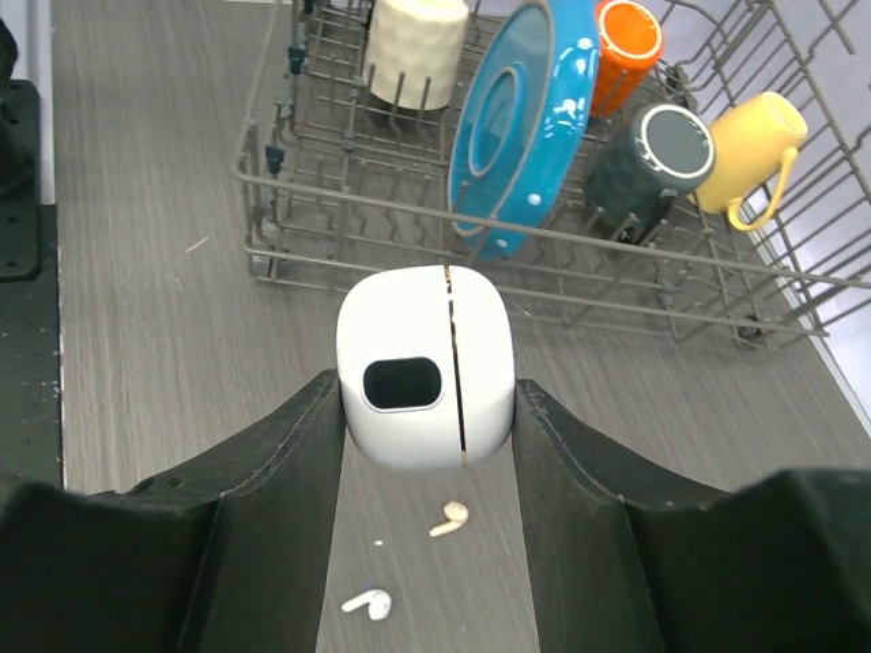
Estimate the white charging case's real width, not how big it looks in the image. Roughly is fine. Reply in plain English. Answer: From the image, the width of the white charging case is estimated at 0.04 m.
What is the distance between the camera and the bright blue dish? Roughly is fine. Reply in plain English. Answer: Along the camera's viewing axis, the bright blue dish is 0.34 m out.
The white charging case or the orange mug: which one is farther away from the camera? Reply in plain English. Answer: Looking at the white charging case and the orange mug, the one further back is the orange mug.
